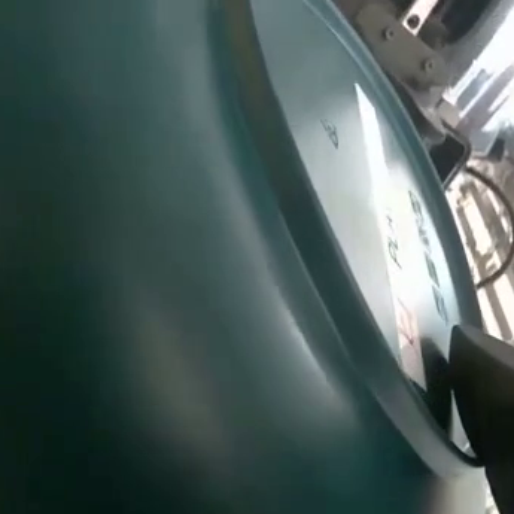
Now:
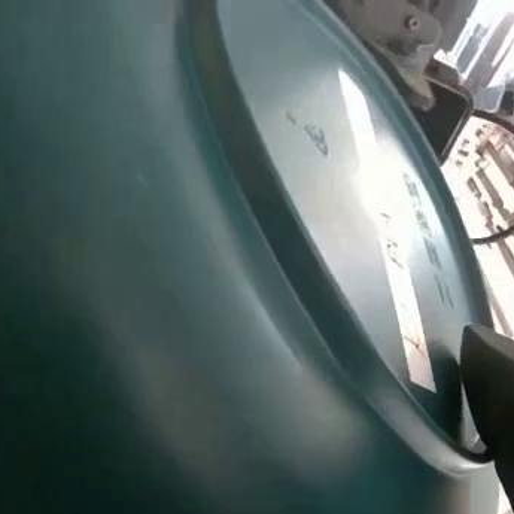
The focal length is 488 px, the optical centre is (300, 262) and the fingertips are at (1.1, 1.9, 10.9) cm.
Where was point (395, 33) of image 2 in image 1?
[412, 72]
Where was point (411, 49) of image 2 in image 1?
[425, 88]
